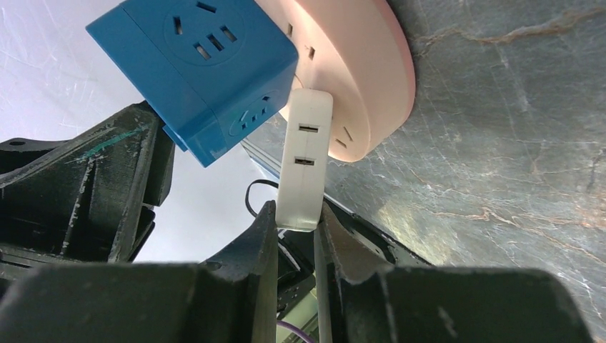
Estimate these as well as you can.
On which side should I place a label so it stays clear of the blue cube adapter, right or left?
[A] right [B] left
=> A
If I poke the left side of the white plug, as seen in the image, does it move closer to the blue cube adapter?
[A] no [B] yes
=> A
